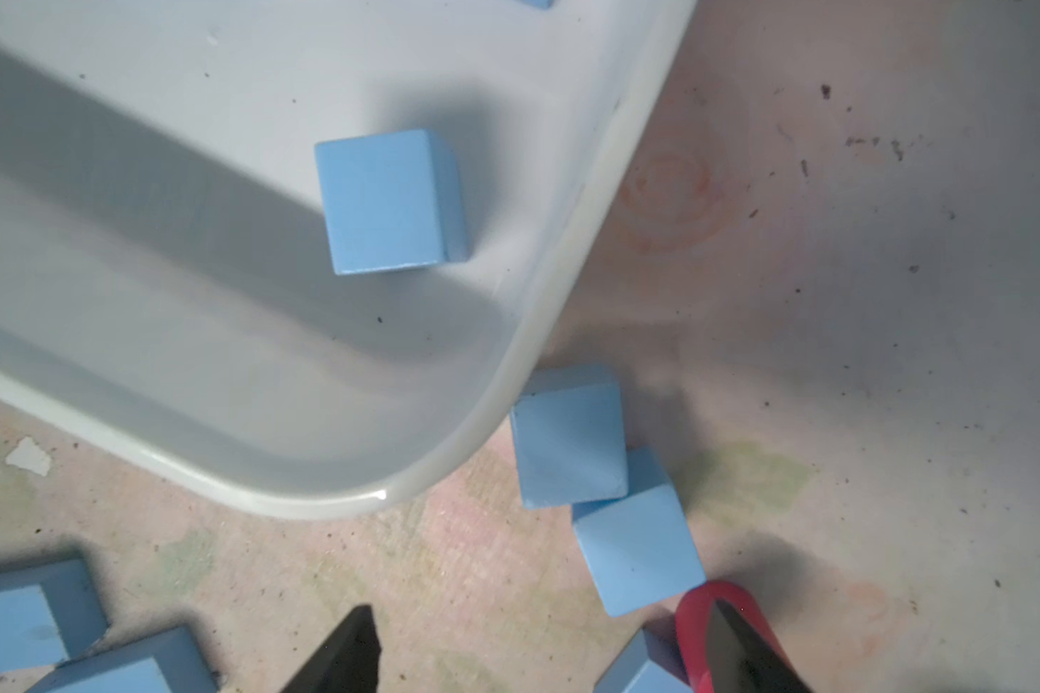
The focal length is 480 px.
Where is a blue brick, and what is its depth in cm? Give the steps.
Position in the image: (633, 534)
Edge pixels: (581, 550), (682, 512)
Apparent span = sqrt((682 - 581)^2 + (550 - 512)^2) = 108 px
True span ≈ 2.9 cm
Distance = focal length * true span / apparent span = 480 * 2.9 / 108 = 12.9 cm
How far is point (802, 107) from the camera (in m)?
0.139
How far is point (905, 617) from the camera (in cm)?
16.1
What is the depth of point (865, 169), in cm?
14.1
